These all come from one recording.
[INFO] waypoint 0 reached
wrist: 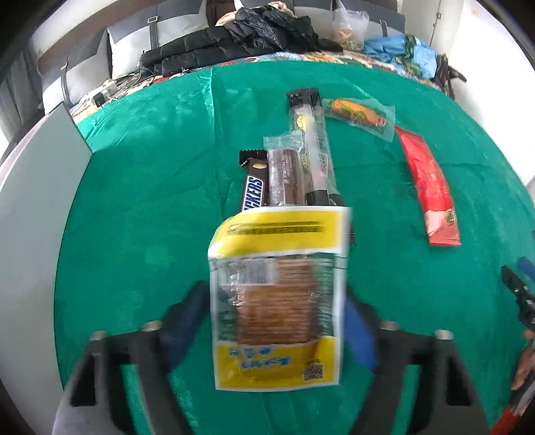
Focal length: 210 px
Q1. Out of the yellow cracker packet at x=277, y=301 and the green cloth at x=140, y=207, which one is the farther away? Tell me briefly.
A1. Probably the green cloth.

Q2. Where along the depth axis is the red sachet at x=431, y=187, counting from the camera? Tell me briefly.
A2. Depth: 5.3 in.

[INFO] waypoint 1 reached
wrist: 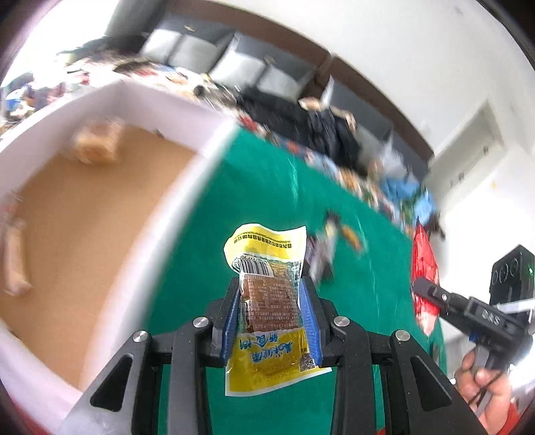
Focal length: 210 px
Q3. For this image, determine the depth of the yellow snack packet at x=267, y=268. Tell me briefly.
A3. Depth: 4.6 in.

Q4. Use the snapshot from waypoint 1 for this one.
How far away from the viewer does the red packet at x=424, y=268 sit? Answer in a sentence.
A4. It's about 7.4 in away.

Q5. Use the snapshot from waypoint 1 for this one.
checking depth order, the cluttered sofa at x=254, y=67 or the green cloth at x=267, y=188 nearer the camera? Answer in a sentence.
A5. The green cloth is the nearer one.

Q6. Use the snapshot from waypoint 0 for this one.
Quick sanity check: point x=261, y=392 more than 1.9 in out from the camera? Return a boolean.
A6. true

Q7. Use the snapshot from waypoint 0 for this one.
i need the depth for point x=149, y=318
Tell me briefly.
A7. Approximately 4.3 in.

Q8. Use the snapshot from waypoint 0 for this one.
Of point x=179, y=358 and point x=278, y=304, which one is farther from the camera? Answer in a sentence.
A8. Point x=278, y=304 is further.

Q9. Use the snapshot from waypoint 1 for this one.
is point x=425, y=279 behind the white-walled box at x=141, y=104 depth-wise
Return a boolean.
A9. false

